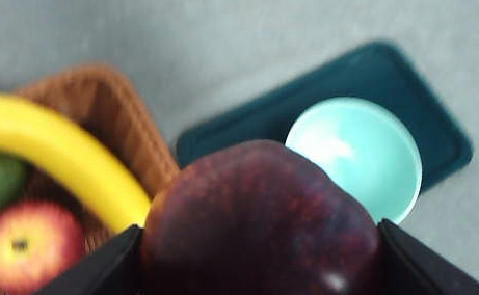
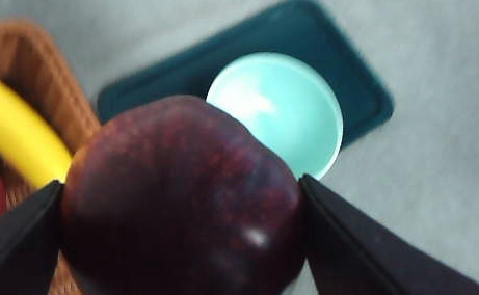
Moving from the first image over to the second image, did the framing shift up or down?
Down

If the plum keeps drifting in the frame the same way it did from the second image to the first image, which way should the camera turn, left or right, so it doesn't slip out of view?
Right

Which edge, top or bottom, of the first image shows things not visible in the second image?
Top

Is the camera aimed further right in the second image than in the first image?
Yes

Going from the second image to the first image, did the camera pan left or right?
Left

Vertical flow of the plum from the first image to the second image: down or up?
Up

